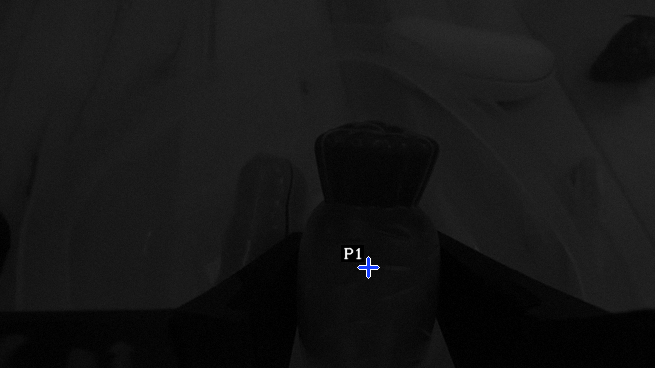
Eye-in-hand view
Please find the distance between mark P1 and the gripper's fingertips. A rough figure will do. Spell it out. Thirty millimetres
